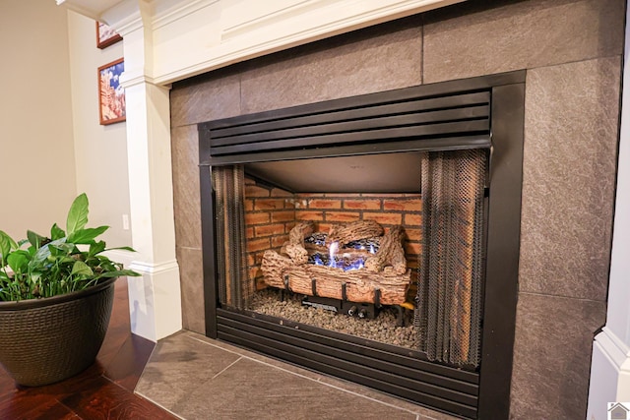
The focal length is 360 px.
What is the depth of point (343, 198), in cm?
149.6
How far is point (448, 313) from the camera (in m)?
0.92
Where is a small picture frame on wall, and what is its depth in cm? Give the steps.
Pixel: (111, 92)
Edges: (111, 123), (112, 61)
Apparent size = √((112 - 111)² + (123 - 61)²) = 62 px
Physical size ≈ 31.8 cm
Distance = focal length × physical size / apparent size = 360 × 31.8 / 62 = 184.6 cm
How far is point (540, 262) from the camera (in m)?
0.82
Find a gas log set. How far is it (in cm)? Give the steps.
Pixel: (342, 268)
Edges: (263, 260), (410, 273)
Apparent size = √((410 - 263)² + (273 - 260)²) = 148 px
Physical size ≈ 53.7 cm
Distance = focal length × physical size / apparent size = 360 × 53.7 / 148 = 130.6 cm
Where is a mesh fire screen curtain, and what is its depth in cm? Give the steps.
Pixel: (451, 256)
Edges: (449, 362), (455, 151)
Apparent size = √((455 - 449)² + (362 - 151)²) = 211 px
Physical size ≈ 53.9 cm
Distance = focal length × physical size / apparent size = 360 × 53.9 / 211 = 92.0 cm
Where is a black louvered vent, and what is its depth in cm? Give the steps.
Pixel: (355, 126)
Edges: (202, 136), (489, 114)
Apparent size = √((489 - 202)² + (136 - 114)²) = 288 px
Physical size ≈ 78.4 cm
Distance = focal length × physical size / apparent size = 360 × 78.4 / 288 = 98.0 cm
